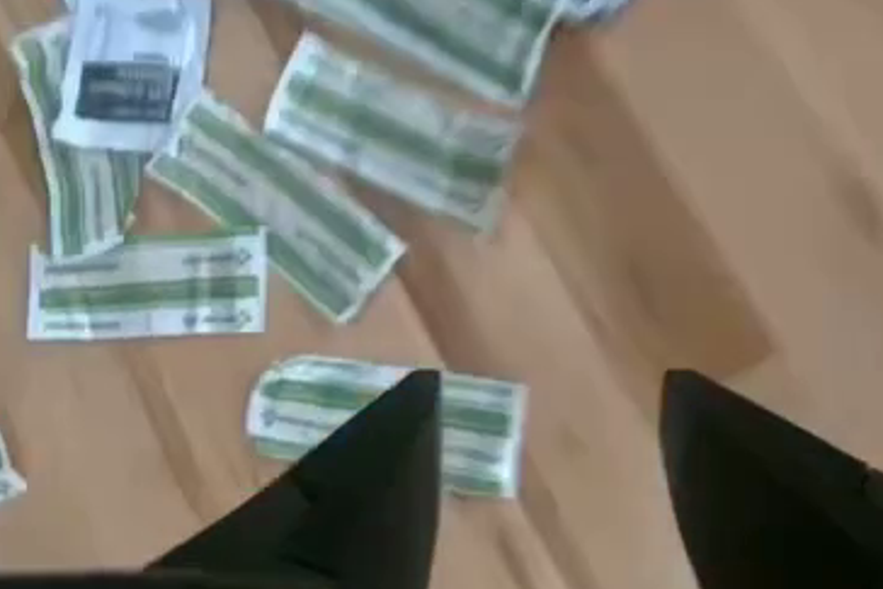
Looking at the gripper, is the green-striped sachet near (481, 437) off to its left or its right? left
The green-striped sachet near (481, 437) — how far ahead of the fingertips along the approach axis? 10.7 cm
